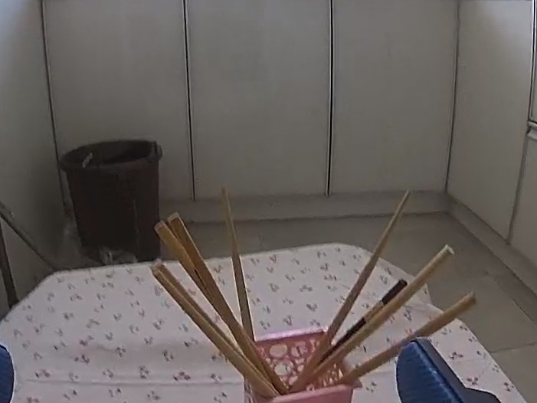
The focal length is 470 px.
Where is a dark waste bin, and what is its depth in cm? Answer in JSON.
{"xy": [112, 178], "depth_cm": 107.8}
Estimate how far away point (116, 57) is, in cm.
124.0
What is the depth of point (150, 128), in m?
1.32
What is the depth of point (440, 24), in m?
1.19
